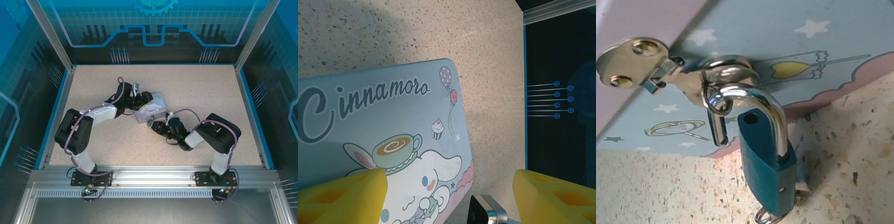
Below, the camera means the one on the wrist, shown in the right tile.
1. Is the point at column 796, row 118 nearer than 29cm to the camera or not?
Yes.
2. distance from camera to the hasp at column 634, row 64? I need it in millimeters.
78mm.
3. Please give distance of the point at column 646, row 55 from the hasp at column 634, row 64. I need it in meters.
0.005m.
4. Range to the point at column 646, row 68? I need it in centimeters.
7.9cm.
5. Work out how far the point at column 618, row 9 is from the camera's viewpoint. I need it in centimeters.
6.3cm.
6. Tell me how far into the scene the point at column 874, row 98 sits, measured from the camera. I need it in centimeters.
10.1cm.
